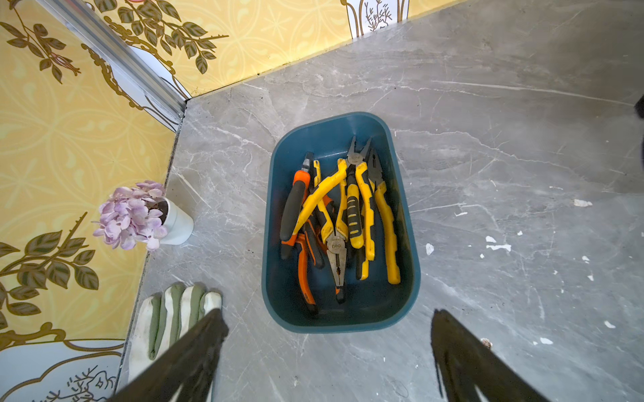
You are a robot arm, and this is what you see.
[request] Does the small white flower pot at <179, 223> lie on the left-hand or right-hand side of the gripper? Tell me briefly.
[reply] Left!
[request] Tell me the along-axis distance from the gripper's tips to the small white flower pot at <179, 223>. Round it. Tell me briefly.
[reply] 24 cm or so.
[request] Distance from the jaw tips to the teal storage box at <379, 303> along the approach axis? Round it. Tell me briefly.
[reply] Approx. 12 cm.
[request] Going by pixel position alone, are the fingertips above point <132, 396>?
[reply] Yes.
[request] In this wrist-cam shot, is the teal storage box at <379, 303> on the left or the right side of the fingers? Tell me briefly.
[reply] Going by the photo, right.
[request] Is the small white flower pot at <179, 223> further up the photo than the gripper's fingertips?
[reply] Yes.
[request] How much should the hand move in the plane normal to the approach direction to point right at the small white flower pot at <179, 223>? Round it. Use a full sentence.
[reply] The gripper should go 23 cm to the left and 12 cm down.
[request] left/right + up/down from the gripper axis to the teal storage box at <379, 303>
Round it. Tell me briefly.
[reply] You'd move 6 cm to the right and 14 cm down.
